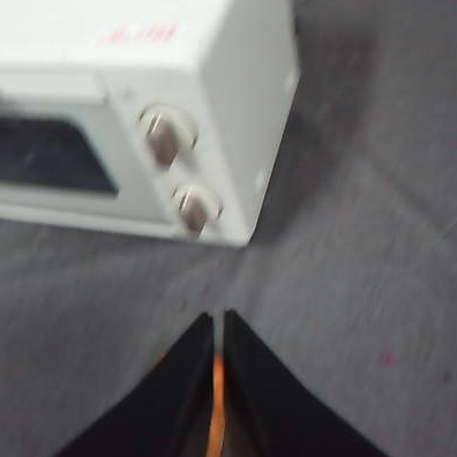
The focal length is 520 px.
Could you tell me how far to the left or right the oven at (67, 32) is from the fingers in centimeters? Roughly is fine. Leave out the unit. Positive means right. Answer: -9
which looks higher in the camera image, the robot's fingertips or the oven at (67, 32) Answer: the oven at (67, 32)
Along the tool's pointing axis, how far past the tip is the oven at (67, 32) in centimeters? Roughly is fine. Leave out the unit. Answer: 23
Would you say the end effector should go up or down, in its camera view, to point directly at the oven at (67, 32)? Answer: up
